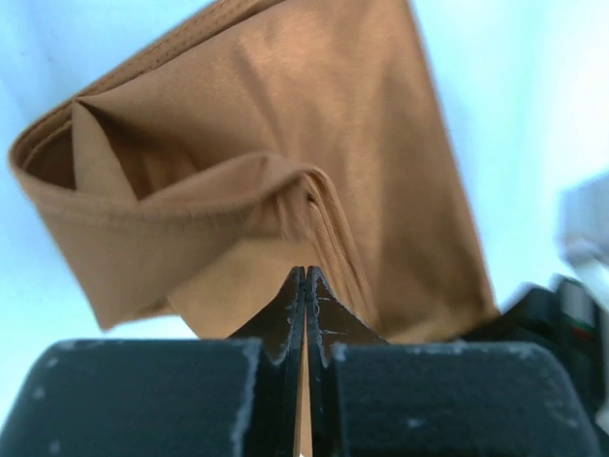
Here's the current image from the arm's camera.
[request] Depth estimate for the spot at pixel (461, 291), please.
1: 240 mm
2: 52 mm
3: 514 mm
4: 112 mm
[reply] 1
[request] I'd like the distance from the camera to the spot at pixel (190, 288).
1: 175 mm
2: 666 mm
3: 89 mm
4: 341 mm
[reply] 1
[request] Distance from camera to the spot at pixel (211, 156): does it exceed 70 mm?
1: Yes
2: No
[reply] 1
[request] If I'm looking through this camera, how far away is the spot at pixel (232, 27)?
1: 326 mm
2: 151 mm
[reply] 2
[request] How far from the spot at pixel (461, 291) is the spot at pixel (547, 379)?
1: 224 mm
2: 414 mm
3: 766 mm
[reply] 1
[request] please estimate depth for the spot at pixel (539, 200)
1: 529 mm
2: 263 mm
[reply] 2
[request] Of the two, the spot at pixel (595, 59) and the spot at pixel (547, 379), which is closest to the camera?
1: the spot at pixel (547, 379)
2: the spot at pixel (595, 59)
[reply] 1
